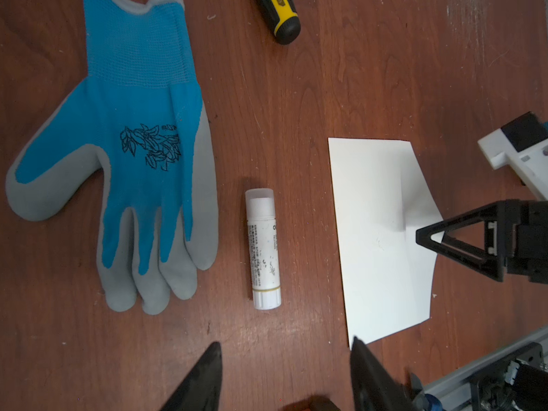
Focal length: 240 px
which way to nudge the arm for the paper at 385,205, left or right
Right.

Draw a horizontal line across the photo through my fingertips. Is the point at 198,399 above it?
No.

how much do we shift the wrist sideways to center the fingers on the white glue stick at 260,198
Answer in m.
0.021 m left.

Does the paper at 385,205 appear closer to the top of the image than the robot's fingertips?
Yes.

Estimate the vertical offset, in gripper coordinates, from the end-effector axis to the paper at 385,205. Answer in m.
0.030 m down.

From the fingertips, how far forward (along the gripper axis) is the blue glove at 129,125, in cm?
12.5 cm.

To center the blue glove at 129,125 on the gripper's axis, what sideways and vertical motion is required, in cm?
11.5 cm left, then 6.7 cm up.

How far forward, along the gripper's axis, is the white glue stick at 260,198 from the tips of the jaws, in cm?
12.7 cm.

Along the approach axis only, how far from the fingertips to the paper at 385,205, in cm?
20.4 cm.

